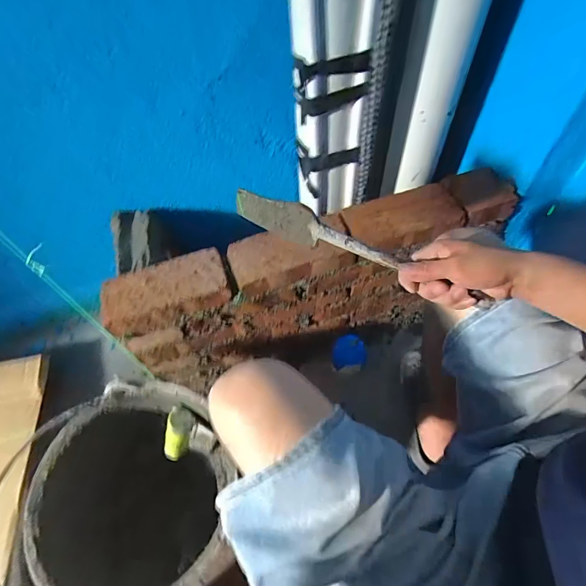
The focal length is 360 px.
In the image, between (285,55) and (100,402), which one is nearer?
(285,55)

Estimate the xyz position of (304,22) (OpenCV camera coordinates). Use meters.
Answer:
(0.016, -0.384, 0.514)

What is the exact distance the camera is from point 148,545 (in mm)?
676

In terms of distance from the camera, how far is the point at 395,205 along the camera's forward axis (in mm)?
705

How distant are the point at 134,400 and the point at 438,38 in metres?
0.811

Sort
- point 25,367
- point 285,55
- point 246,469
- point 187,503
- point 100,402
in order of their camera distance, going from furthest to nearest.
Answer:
point 25,367 → point 187,503 → point 100,402 → point 285,55 → point 246,469

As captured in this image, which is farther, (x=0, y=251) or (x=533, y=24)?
(x=0, y=251)

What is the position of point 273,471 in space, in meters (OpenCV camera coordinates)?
(-0.018, 0.167, 0.338)

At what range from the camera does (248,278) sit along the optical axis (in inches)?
24.77

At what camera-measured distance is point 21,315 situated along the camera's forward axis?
0.877 metres

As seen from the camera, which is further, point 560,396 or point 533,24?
point 533,24

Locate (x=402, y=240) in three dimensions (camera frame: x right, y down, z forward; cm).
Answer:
(20.8, -9.9, 68.3)

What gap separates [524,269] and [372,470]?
27.4 centimetres

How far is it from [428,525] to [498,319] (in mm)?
264

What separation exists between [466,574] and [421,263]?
0.993ft

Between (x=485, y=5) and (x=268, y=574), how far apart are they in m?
0.779

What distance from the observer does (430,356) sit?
718 mm

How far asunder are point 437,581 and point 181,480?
0.551 meters

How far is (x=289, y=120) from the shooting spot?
0.727 metres

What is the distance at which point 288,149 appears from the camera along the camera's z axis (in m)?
0.815

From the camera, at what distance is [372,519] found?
1.053 ft

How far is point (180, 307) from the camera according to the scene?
611mm

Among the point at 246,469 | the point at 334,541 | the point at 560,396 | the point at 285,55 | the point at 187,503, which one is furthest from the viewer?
the point at 187,503
